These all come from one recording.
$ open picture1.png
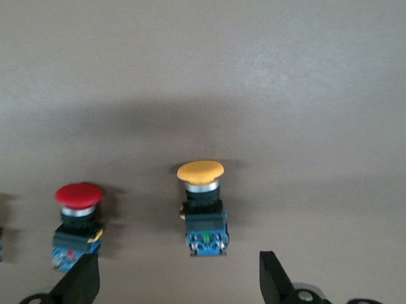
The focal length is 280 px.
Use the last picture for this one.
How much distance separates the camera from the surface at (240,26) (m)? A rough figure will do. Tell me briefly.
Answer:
It's about 0.22 m away.
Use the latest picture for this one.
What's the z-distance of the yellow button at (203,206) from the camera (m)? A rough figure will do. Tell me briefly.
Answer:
I'd estimate 0.23 m.
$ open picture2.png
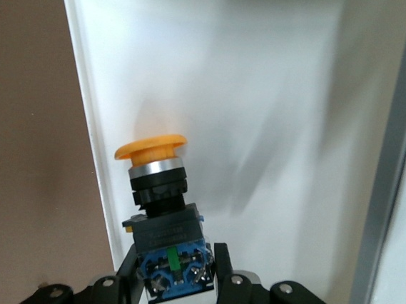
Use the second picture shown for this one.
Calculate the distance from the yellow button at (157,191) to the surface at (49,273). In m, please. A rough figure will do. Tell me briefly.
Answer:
Best guess: 0.43 m.
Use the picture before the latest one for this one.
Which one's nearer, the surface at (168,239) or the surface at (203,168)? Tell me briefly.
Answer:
The surface at (203,168) is nearer the lens.
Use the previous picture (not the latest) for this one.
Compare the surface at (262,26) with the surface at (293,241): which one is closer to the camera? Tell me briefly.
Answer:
The surface at (262,26) is nearer the lens.
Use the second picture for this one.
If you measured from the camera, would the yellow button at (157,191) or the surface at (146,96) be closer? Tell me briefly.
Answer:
The yellow button at (157,191) is in front.
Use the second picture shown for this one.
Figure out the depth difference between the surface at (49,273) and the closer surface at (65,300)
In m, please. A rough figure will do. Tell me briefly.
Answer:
Looks like 0.35 m.
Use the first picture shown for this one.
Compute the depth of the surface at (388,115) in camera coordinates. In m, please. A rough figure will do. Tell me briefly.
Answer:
0.23 m, roughly.
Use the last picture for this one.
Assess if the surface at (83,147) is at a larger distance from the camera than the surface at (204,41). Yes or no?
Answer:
Yes
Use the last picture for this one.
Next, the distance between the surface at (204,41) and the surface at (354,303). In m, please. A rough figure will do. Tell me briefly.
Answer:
It comes to 0.28 m.
